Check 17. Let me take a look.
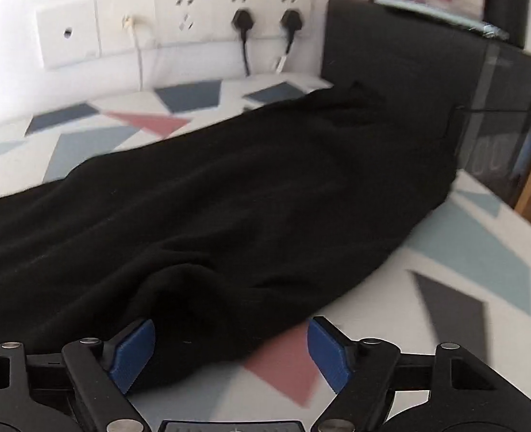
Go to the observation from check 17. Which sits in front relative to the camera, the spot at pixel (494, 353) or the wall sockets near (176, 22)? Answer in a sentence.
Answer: Of the spot at pixel (494, 353) and the wall sockets near (176, 22), the lower depth value goes to the spot at pixel (494, 353).
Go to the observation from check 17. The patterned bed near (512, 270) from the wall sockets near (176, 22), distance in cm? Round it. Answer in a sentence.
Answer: The patterned bed near (512, 270) and the wall sockets near (176, 22) sit about 49 cm from each other.
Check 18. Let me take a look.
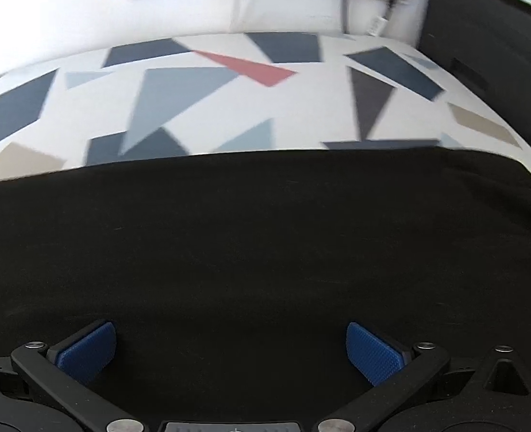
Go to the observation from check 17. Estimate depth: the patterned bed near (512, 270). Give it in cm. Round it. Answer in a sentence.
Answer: The distance between the lens and the patterned bed near (512, 270) is 23 cm.
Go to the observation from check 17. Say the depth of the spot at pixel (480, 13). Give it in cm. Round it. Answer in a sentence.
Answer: Along the camera's viewing axis, the spot at pixel (480, 13) is 42 cm out.
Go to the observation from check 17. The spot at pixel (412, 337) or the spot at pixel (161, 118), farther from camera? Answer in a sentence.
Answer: Comparing the spot at pixel (412, 337) with the spot at pixel (161, 118), the object at greater depth is the spot at pixel (161, 118).
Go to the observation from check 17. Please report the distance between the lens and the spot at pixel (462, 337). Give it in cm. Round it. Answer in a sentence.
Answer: The z-distance from the camera to the spot at pixel (462, 337) is 18 cm.
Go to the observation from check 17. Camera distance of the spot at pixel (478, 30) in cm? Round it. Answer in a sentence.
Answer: Seen from the camera, the spot at pixel (478, 30) lies at a depth of 31 cm.
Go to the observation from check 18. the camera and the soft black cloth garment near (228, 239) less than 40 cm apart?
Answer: Yes.
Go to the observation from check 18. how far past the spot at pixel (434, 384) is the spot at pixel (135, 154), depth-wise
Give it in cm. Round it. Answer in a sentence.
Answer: The depth of the spot at pixel (135, 154) exceeds that of the spot at pixel (434, 384) by 17 cm.
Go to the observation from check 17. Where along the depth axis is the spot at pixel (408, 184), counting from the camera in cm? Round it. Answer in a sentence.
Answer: From where the picture was taken, the spot at pixel (408, 184) is about 28 cm away.
